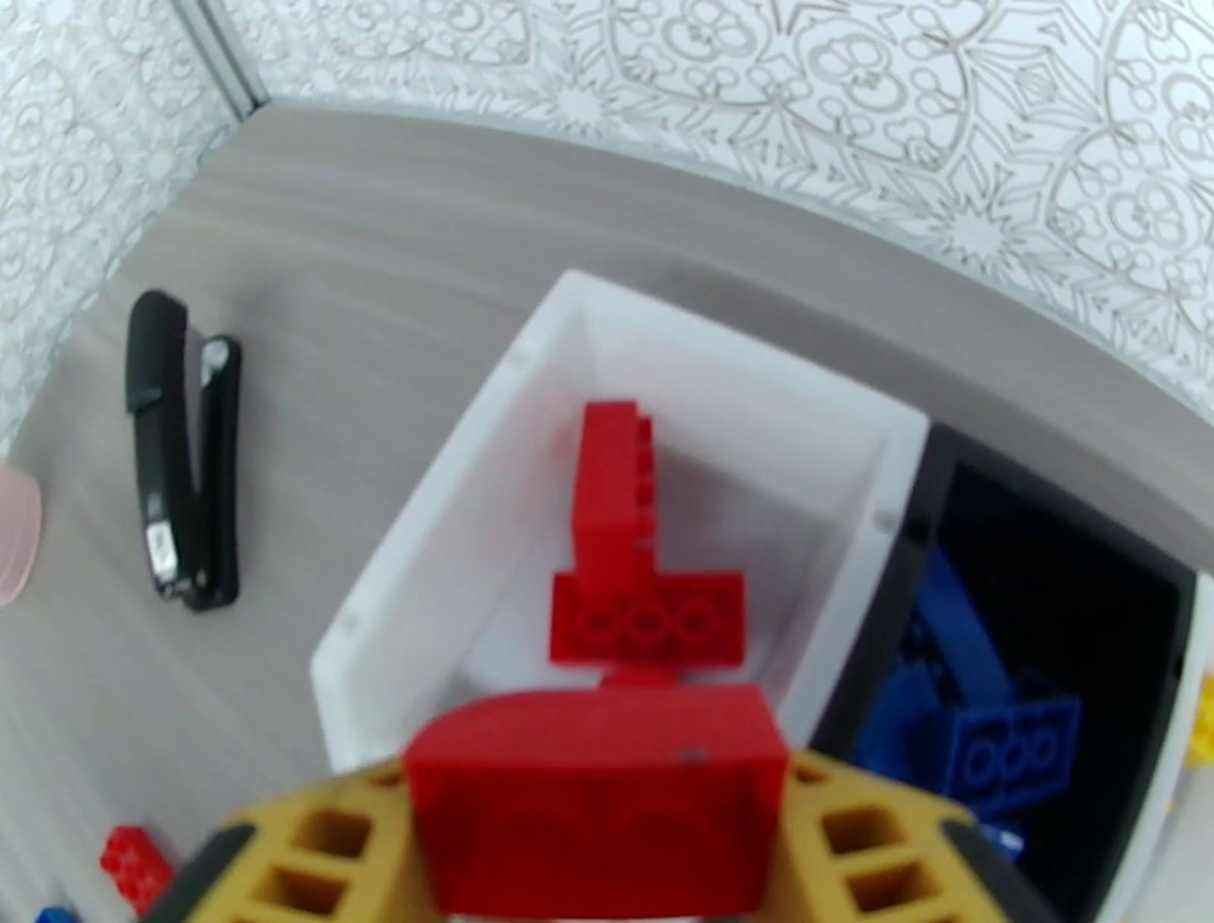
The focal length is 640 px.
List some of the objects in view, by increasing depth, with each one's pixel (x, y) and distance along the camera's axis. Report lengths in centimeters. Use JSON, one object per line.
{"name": "blue toy brick", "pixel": [1008, 838], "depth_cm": 13.5}
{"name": "blue toy brick", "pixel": [994, 761], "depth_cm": 14.4}
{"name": "blue toy brick", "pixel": [908, 696], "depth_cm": 17.1}
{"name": "blue toy brick", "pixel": [946, 612], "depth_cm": 17.9}
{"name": "white plastic bin", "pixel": [797, 475], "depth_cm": 21.2}
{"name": "black stapler", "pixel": [182, 386], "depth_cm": 24.5}

